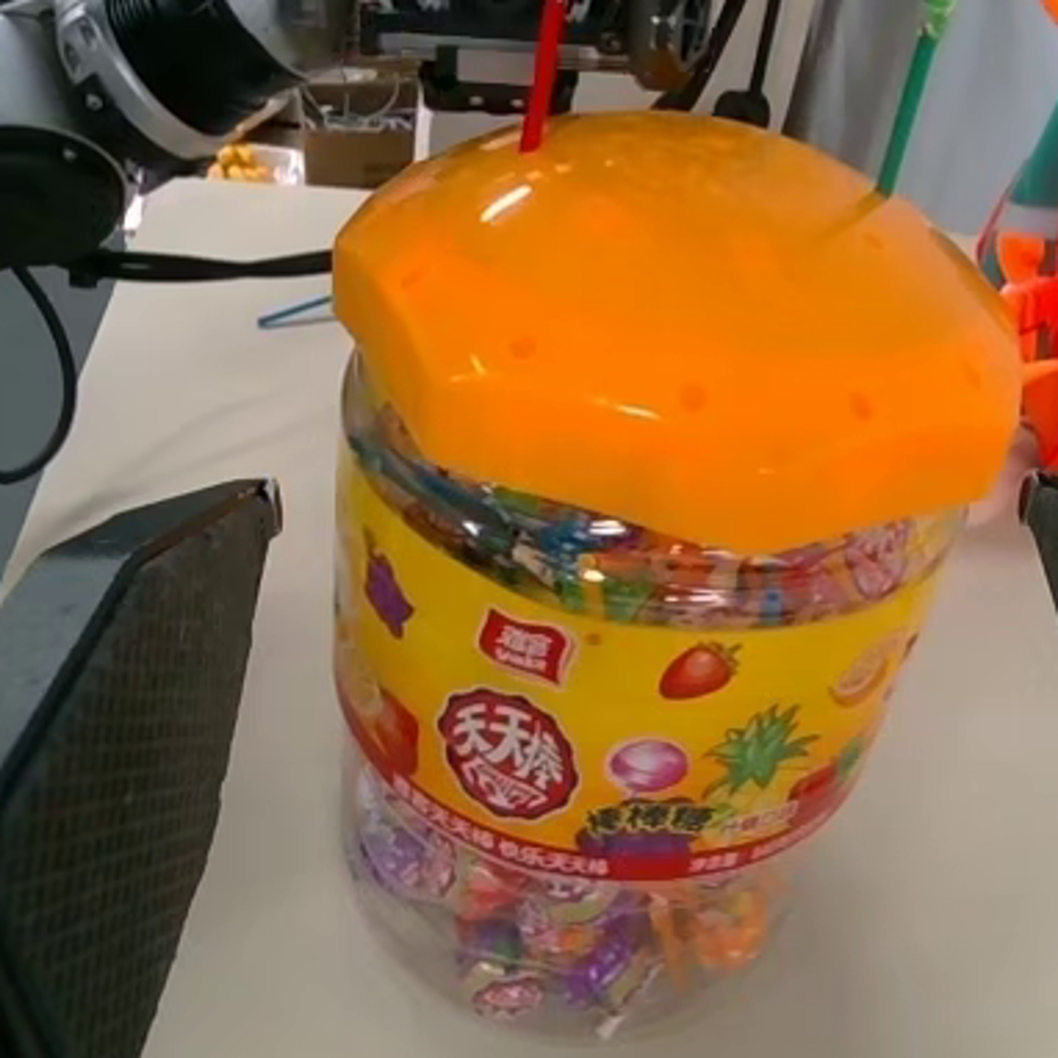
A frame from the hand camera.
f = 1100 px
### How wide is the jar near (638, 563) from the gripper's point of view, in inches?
4.4

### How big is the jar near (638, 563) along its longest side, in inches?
8.0

